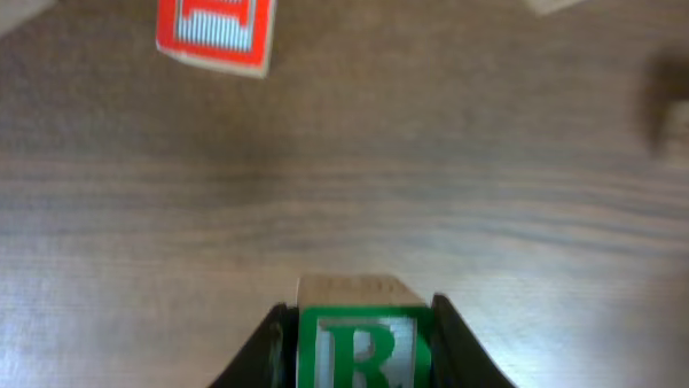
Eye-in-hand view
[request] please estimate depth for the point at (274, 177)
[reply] Maybe 15.1 cm.
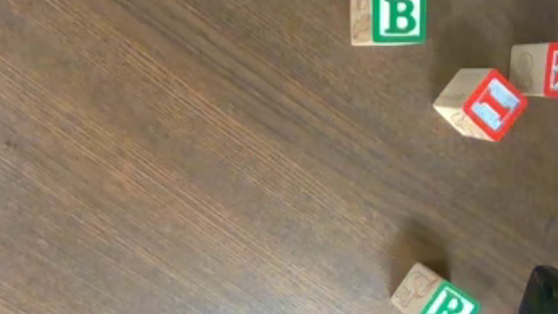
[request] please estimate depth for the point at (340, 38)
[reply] Maybe 30.8 cm.
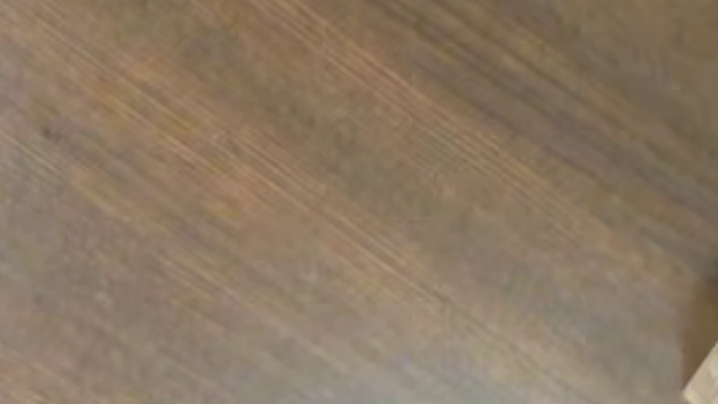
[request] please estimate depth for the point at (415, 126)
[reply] Maybe 30.2 cm.
